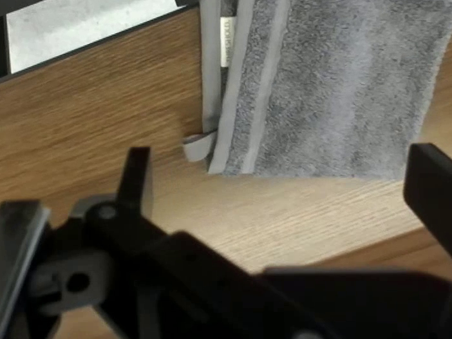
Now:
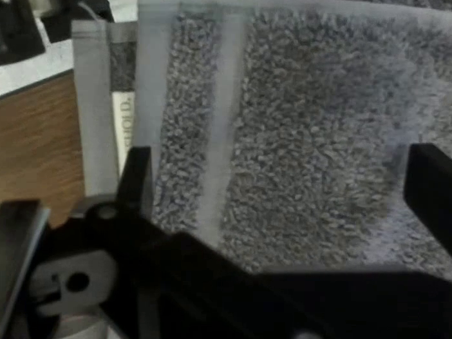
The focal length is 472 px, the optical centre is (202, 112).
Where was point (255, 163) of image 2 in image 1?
[294, 48]
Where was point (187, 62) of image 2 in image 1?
[263, 2]
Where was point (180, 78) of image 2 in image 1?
[259, 10]
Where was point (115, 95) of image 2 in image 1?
[222, 19]
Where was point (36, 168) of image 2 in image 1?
[174, 59]
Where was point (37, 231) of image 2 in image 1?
on the gripper
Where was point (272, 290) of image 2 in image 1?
on the gripper
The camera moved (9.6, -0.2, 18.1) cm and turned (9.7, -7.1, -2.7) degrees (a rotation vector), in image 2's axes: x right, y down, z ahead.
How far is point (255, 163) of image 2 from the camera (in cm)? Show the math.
In image 1: (294, 48)
Lens distortion: small
With the camera's turn undone = (294, 48) rotated by (-9.7, 7.1, 2.7) degrees = (357, 134)
Parallax in x = 357 - 255 = 102 px
Pixels from centre = 357 - 202 = 155 px
Depth = (focal length · move right - pixels from centre · move ahead) / parallax = (472 · 9.6 - 155 · 18.1) / 102 = (4531.2 - 2805.5) / 102 = 1725.7 / 102 = 16.9 cm
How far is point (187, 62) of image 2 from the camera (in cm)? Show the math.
In image 1: (263, 2)
Lens distortion: small
With the camera's turn undone = (263, 2) rotated by (-9.7, 7.1, 2.7) degrees = (325, 87)
Parallax in x = 325 - 187 = 138 px
Pixels from centre = 325 - 202 = 123 px
Depth = (focal length · move right - pixels from centre · move ahead) / parallax = (472 · 9.6 - 123 · 18.1) / 138 = (4531.2 - 2226.3) / 138 = 2304.9 / 138 = 16.7 cm
